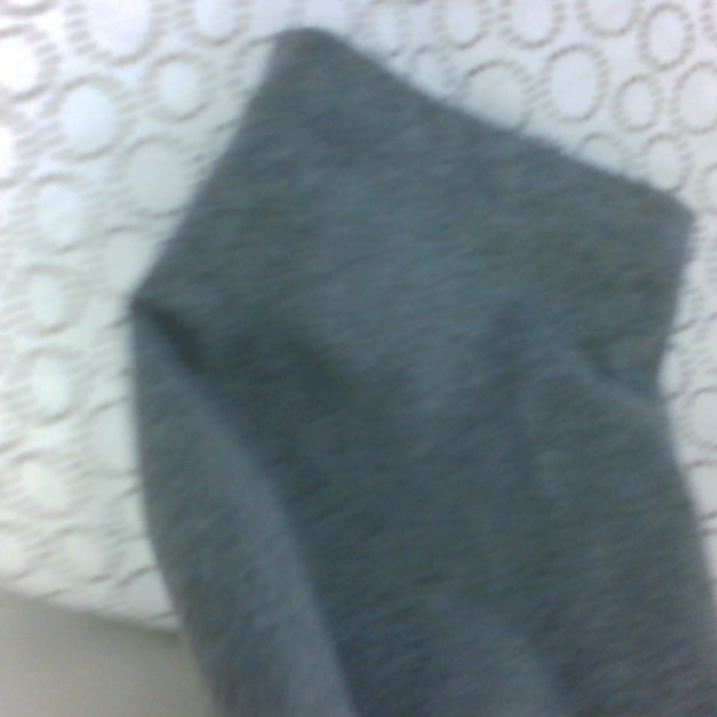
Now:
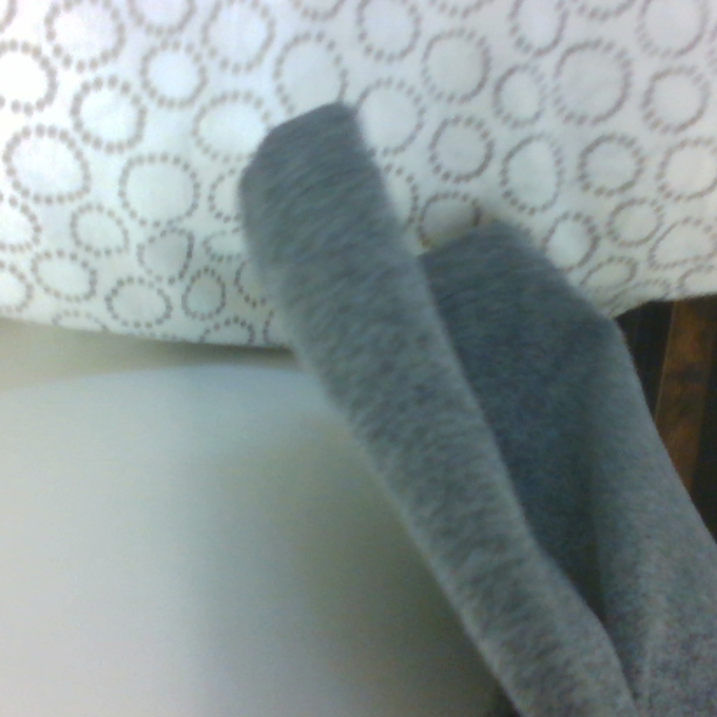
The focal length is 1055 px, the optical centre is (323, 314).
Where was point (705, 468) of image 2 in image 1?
out of view
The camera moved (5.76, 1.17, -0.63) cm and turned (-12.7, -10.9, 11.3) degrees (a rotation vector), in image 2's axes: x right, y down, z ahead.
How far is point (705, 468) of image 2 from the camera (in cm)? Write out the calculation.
Match in image 1: out of view, so can't triangulate
Estimated depth ≈ 63.2 cm
